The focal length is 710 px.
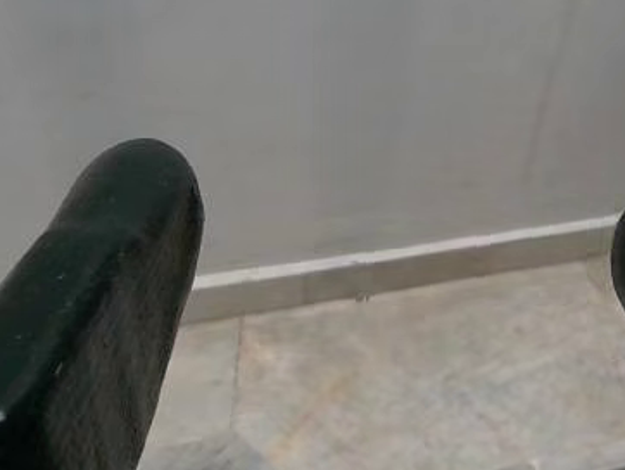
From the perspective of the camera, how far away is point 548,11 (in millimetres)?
752

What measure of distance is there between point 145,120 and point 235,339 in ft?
1.251

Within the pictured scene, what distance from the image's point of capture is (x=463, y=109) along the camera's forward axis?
0.834 metres

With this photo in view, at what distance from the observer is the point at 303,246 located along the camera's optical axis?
961 mm

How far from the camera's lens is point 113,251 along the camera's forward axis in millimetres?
73

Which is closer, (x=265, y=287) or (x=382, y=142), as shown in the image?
(x=382, y=142)

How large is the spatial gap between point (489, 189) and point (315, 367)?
0.343m

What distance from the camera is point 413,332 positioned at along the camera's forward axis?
1023mm

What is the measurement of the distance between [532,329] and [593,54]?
42.4 cm

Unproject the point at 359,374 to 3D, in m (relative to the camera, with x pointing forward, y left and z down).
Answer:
(0.980, -0.066, 0.190)

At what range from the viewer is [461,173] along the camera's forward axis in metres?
0.917

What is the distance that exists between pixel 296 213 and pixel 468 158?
0.235 meters

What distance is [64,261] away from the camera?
7.1 cm

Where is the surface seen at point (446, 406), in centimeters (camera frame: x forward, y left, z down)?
(95.7, -18.1, 23.1)

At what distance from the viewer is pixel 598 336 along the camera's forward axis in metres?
1.032

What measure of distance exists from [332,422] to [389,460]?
87 millimetres

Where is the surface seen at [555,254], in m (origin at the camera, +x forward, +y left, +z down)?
(1.095, -0.386, 0.033)

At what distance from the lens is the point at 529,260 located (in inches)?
42.81

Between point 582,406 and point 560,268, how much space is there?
9.17 inches
